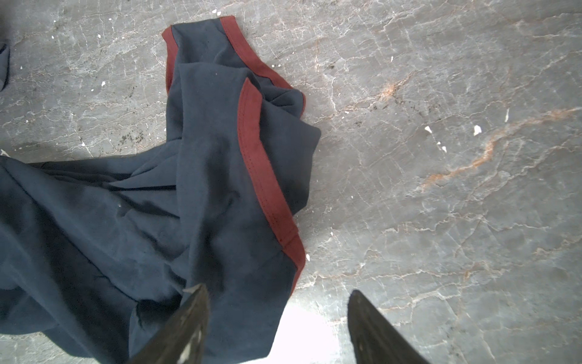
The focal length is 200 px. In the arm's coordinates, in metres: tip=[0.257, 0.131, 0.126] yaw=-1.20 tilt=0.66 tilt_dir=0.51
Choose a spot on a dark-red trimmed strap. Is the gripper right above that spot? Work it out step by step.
Dark-red trimmed strap: pixel (265, 185)
Where the gripper would land: (289, 257)
Offset right in the image ~ -0.017 m
Offset up in the image ~ 0.062 m
Image right, in the arm's axes = (cos(yaw), sin(yaw)) = (cos(-1.20), sin(-1.20)) = (0.362, -0.932)
Image up, in the arm's axes = (-sin(yaw), cos(yaw)) = (0.932, 0.362)
Move = offset right * image right + offset up * image up = -0.017 * (0.362, -0.932) + 0.062 * (0.932, 0.362) = (0.052, 0.038) m
New position = tip + move = (0.257, 0.131) + (0.052, 0.038) = (0.309, 0.169) m
Length of the move = sqrt(0.052**2 + 0.038**2) = 0.064 m
Lined up (within 0.02 m)? 0.064 >= 0.02, so no
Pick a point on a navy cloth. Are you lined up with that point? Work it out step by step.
Navy cloth: pixel (118, 230)
Where the gripper would land: (289, 257)
Offset right in the image ~ -0.167 m
Offset up in the image ~ 0.028 m
Image right, in the arm's axes = (cos(yaw), sin(yaw)) = (cos(-1.20), sin(-1.20)) = (0.362, -0.932)
Image up, in the arm's axes = (-sin(yaw), cos(yaw)) = (0.932, 0.362)
Move = offset right * image right + offset up * image up = -0.167 * (0.362, -0.932) + 0.028 * (0.932, 0.362) = (-0.034, 0.166) m
New position = tip + move = (0.257, 0.131) + (-0.034, 0.166) = (0.223, 0.297) m
Length of the move = sqrt((-0.034)**2 + 0.166**2) = 0.169 m
Lined up (within 0.02 m)? 0.169 >= 0.02, so no
